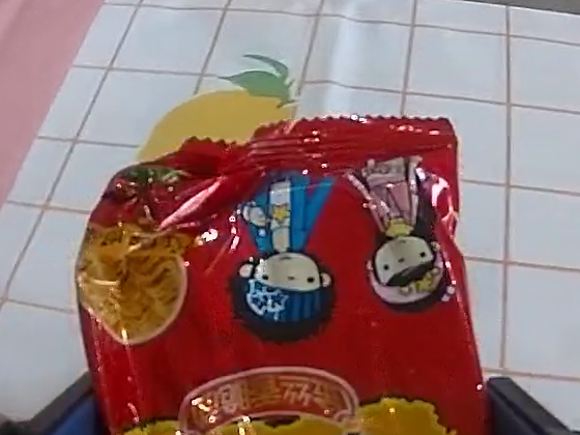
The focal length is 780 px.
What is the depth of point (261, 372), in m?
0.120
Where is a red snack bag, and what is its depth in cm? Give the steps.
Pixel: (271, 293)
Edges: (91, 367), (478, 361)
Apparent size = sqrt((478 - 91)^2 + (367 - 361)^2) = 387 px
Actual size ≈ 6.2 cm
Distance from the camera = focal length * actual size / apparent size = 780 * 6.2 / 387 = 12.5 cm
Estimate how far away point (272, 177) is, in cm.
13.3
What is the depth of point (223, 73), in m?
0.363
